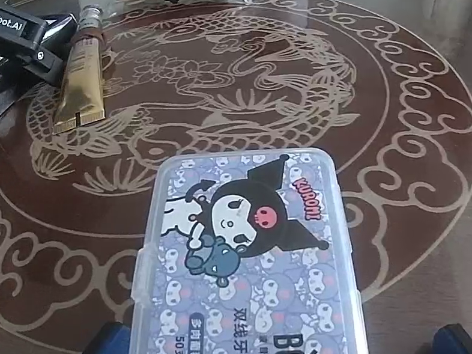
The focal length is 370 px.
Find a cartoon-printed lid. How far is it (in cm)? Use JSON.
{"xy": [257, 291], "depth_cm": 9.2}
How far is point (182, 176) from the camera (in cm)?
11.5
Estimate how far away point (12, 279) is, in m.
0.132
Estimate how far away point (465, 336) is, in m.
0.098
